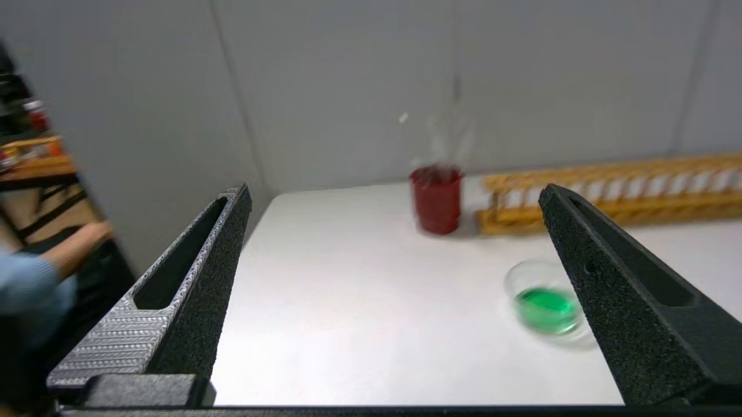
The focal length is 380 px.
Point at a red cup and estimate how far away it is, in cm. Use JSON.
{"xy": [436, 181], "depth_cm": 59.9}
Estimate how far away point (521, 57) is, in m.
0.63
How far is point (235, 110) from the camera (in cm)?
72.7
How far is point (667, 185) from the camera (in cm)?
54.2
